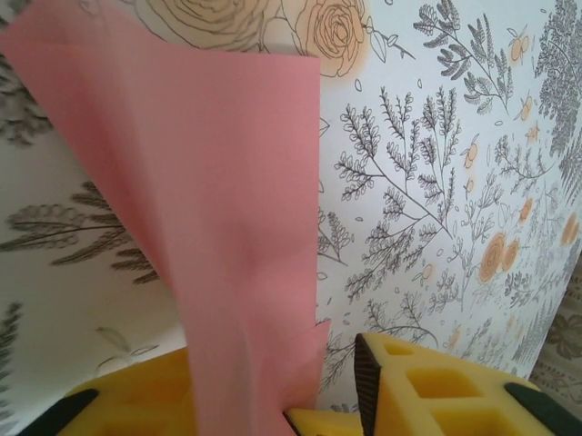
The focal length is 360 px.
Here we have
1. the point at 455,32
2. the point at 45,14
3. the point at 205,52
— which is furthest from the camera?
the point at 455,32

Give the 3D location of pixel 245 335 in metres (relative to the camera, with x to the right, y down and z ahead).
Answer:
(-0.016, 0.038, 0.114)

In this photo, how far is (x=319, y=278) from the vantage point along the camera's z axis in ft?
0.451

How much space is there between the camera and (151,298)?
94 mm

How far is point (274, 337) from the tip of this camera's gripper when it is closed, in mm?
35

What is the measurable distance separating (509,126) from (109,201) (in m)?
0.226

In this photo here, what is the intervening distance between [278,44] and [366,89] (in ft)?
0.132

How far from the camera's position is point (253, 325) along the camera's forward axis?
117 mm

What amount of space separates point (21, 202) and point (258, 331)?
7.7 cm

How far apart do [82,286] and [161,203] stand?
2.7 cm

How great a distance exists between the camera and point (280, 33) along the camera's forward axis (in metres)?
0.097

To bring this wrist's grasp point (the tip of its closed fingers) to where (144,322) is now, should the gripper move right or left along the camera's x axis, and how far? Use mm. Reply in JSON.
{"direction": "left", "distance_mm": 42}

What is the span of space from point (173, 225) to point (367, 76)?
8.3 centimetres

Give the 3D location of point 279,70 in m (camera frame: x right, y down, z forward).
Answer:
(-0.004, -0.041, 0.099)

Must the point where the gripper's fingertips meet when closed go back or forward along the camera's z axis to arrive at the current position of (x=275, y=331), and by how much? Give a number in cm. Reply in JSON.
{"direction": "forward", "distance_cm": 3.2}

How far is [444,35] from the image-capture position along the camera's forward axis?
0.476 ft

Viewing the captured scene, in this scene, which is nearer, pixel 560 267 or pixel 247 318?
pixel 247 318

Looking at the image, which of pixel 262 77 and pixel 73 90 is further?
pixel 262 77

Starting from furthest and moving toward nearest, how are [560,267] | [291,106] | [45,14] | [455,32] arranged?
[560,267], [455,32], [291,106], [45,14]

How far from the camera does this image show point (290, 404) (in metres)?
0.144

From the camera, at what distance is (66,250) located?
7.8 centimetres

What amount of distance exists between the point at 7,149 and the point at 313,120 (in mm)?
78

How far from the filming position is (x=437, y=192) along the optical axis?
7.03 inches

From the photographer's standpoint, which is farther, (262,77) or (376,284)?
(376,284)

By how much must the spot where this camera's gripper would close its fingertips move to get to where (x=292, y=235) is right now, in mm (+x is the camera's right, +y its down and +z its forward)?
(-2, -29, 25)

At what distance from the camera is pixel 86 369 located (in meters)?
0.089

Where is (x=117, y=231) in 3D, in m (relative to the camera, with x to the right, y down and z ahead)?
(-0.042, 0.003, 0.084)
